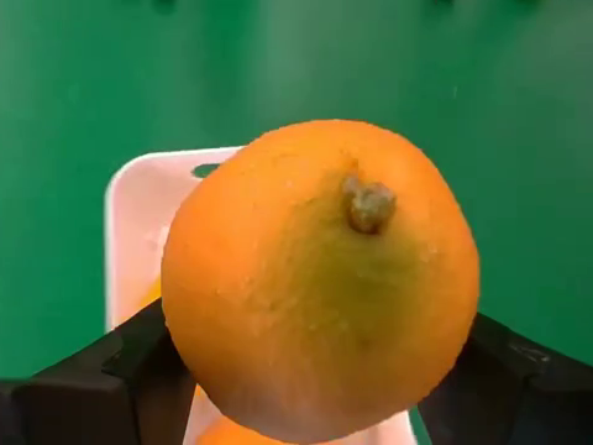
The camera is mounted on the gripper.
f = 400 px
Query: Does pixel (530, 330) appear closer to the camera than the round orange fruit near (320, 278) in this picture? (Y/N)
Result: N
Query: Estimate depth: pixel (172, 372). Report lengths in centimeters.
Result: It's 7.3 centimeters away.
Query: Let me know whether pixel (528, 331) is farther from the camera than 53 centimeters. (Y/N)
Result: N
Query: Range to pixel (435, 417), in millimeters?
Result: It's about 84 millimeters away.
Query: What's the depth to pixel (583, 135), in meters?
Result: It's about 0.334 meters away.
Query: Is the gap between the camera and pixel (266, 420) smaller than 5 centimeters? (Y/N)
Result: N
